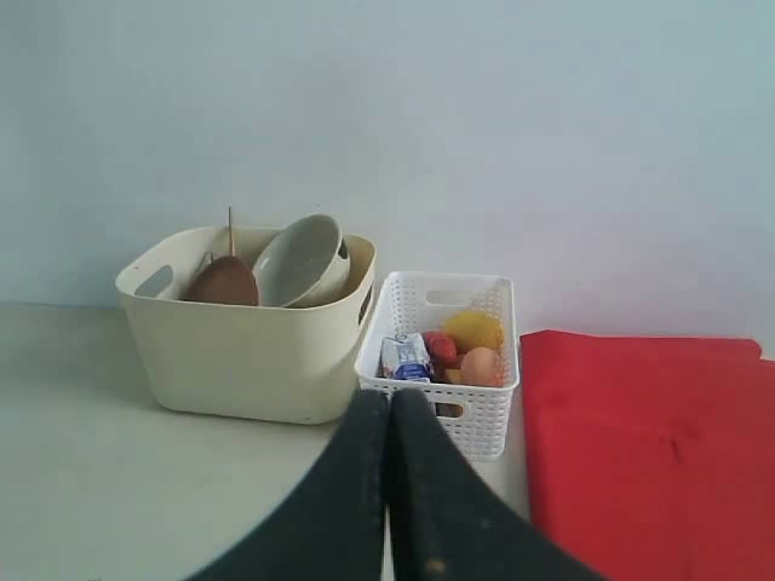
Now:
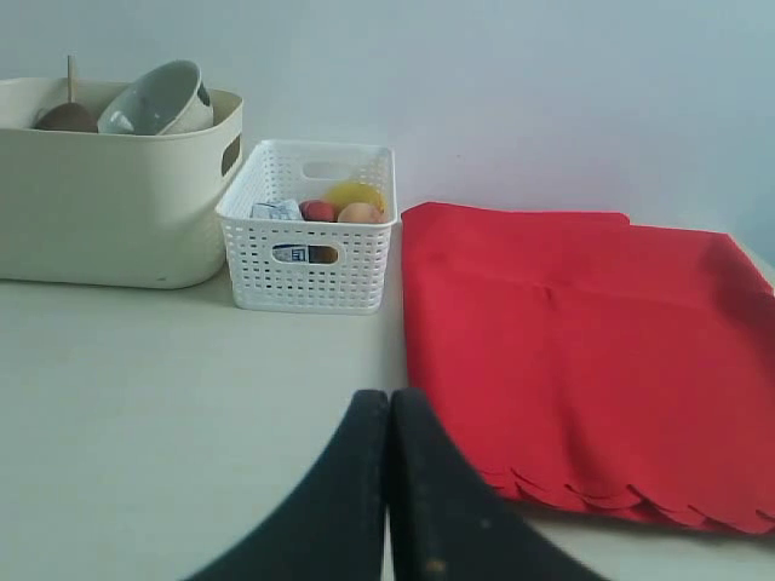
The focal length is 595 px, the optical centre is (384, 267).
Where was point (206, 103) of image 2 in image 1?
[344, 257]
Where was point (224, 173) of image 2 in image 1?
[360, 322]
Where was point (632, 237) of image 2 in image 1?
[765, 378]
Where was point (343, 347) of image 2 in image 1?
hidden
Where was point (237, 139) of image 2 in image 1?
[371, 288]
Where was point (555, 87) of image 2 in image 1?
[677, 224]
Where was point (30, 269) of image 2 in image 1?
[199, 404]
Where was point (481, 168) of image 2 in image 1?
[600, 295]
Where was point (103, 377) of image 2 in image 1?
hidden
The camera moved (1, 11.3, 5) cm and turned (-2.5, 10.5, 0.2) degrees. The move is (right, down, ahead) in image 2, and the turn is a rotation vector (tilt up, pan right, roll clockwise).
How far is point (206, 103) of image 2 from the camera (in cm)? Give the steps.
In image 1: (344, 257)
Lens distortion: small
Corrected for the turn = (344, 257) rotated by (2.5, -10.5, -0.2) degrees = (232, 231)
Shift in y = 231 - 103 = 128 px
Pixels from centre = 231 - 267 = -36 px
Depth = (focal length × move down - pixels from centre × move ahead) / shift = (595 × 11.3 - (-36) × 5) / 128 = (6723.5 - (-180)) / 128 = 6903.5 / 128 = 53.9 cm
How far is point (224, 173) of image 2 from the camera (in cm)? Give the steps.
In image 1: (360, 322)
Lens distortion: small
Corrected for the turn = (360, 322) rotated by (2.5, -10.5, -0.2) degrees = (249, 297)
Shift in y = 297 - 173 = 124 px
Pixels from centre = 297 - 267 = 30 px
Depth = (focal length × move down - pixels from centre × move ahead) / shift = (595 × 11.3 - 30 × 5) / 124 = (6723.5 - 150) / 124 = 6573.5 / 124 = 53.0 cm
